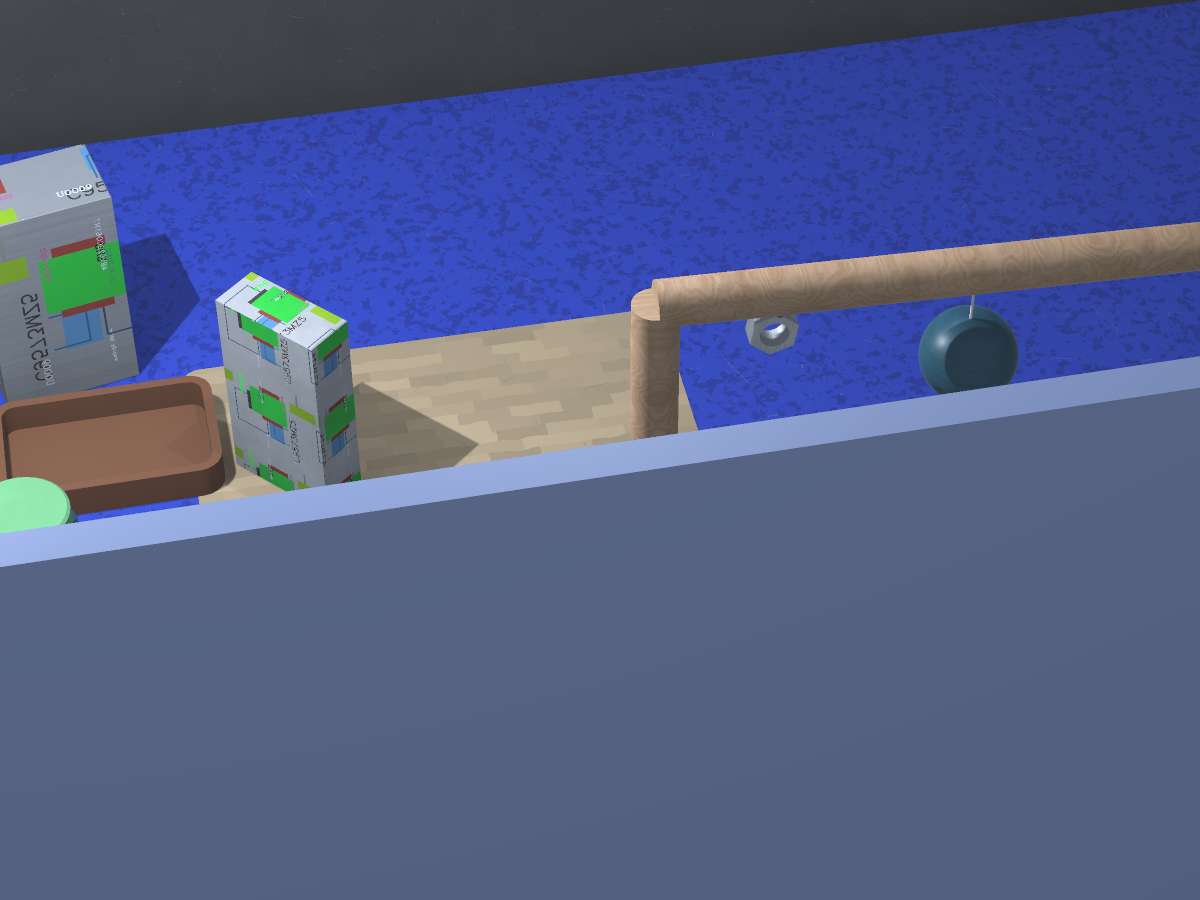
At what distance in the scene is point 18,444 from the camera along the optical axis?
2072 millimetres

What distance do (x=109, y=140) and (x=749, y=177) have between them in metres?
0.529

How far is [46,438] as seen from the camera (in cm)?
207.7

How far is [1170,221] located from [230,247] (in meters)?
0.741

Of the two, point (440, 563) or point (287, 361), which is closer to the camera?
point (440, 563)

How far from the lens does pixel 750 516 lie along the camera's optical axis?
128.8cm

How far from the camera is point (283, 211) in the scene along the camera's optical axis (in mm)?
2268

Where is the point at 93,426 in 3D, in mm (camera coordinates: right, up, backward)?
(-370, 17, -2085)

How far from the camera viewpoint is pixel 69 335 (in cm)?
207.8

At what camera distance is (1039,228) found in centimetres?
224.9

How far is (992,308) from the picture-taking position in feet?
7.154

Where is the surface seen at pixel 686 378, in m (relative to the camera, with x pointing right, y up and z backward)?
(0.064, 0.053, -2.125)

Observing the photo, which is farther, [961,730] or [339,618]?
[961,730]

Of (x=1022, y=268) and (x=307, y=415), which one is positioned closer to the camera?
(x=1022, y=268)

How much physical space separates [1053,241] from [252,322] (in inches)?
23.91

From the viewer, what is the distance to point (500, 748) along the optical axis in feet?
4.471

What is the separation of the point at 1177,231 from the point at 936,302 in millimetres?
607
